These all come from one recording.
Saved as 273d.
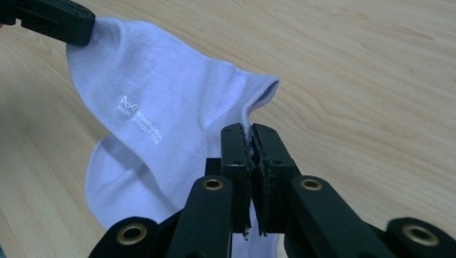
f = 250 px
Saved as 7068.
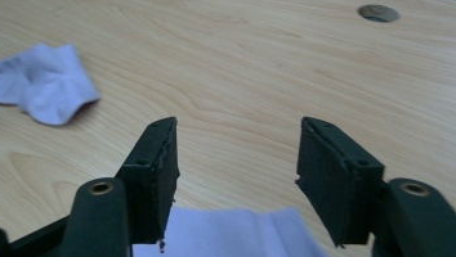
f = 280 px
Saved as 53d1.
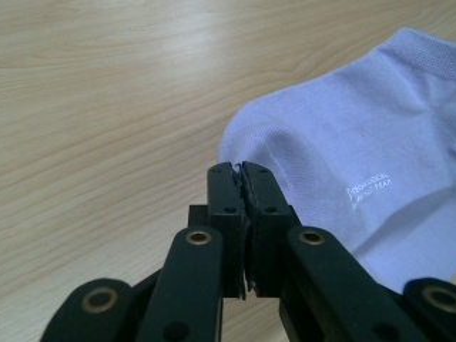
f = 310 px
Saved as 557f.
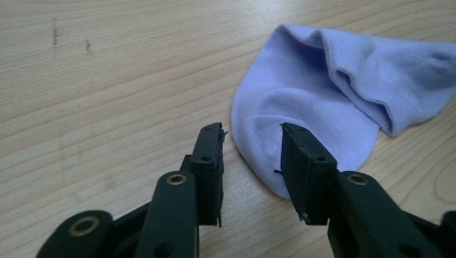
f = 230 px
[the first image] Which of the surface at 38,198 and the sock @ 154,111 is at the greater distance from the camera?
The surface at 38,198
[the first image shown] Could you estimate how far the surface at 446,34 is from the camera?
27.4cm
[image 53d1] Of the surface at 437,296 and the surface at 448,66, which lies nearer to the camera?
The surface at 437,296
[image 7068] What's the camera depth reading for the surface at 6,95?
26.1cm
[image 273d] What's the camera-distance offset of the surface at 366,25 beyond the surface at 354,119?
7.6cm
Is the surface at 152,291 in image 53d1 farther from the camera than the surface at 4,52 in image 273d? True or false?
False
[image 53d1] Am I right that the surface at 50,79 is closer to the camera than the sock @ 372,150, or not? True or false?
False
